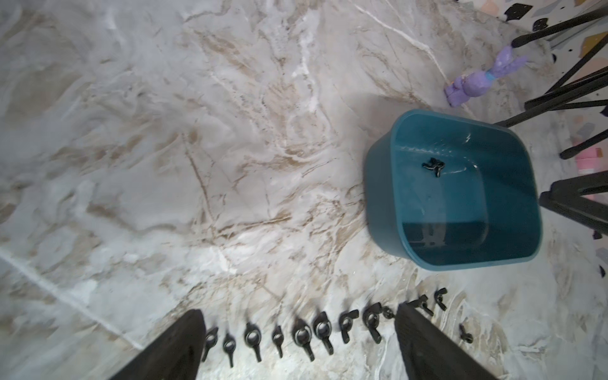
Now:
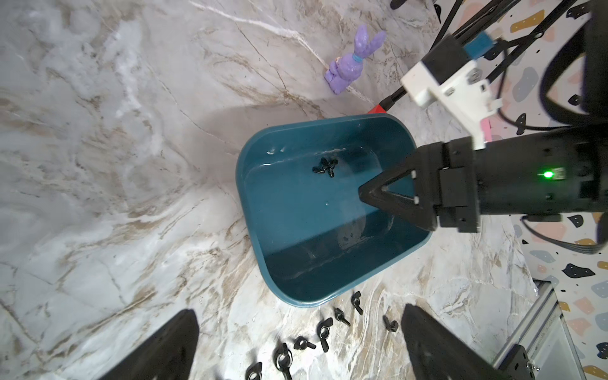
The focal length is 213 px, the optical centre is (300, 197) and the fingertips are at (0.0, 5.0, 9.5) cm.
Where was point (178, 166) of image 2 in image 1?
[323, 126]
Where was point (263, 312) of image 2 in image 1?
[362, 270]
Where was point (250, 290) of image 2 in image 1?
[356, 247]
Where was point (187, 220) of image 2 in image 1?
[322, 170]
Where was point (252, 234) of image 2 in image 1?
[384, 192]
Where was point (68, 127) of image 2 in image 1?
[263, 74]
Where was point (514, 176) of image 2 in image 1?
out of view
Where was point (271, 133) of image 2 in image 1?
[420, 114]
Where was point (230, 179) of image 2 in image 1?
[357, 149]
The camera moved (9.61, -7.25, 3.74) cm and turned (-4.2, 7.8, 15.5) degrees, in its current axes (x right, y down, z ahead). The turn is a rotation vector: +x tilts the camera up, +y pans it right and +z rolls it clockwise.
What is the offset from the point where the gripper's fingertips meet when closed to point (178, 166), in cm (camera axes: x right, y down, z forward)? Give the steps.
Match in image 1: (323, 126)
Lens distortion: small
Corrected for the turn = (323, 126) rotated by (4.2, -7.8, -15.5) degrees = (272, 109)
Parallax in x = 272 - 178 = 94 px
Pixels from centre = 272 - 300 = -28 px
Depth = (focal length * move right - pixels from centre * move ahead) / parallax = (213 * 9.61 - (-28) * 3.74) / 94 = (2046.93 - (-104.72)) / 94 = 2151.65 / 94 = 22.9 cm
Right of the camera = (x - centre x) * depth / focal length = (178 - 300) * 22.9 / 213 = -13.1 cm
Down from the camera = (y - centre y) * depth / focal length = (166 - 197) * 22.9 / 213 = -3.3 cm
Offset = (right, down, depth) - fingertips = (-13.1, -3.3, 22.9) - (0.0, 5.0, 9.5) = (-13.1, -8.3, 13.4) cm
Between the fingers? no
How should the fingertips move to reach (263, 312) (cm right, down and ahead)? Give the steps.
Match in image 1: (362, 270)
Lens distortion: small
Corrected for the turn = (362, 270) rotated by (4.2, -7.8, -15.5) degrees = (345, 237)
Parallax in x = 345 - 263 = 82 px
Pixels from centre = 345 - 300 = 45 px
Depth = (focal length * move right - pixels from centre * move ahead) / parallax = (213 * 9.61 - 45 * 3.74) / 82 = (2046.93 - 168.3) / 82 = 1878.63 / 82 = 22.9 cm
Right of the camera: about -3.9 cm
Down from the camera: about 11.4 cm
Offset = (right, down, depth) - fingertips = (-3.9, 11.4, 22.9) - (0.0, 5.0, 9.5) = (-3.9, 6.4, 13.4) cm
Between the fingers? no
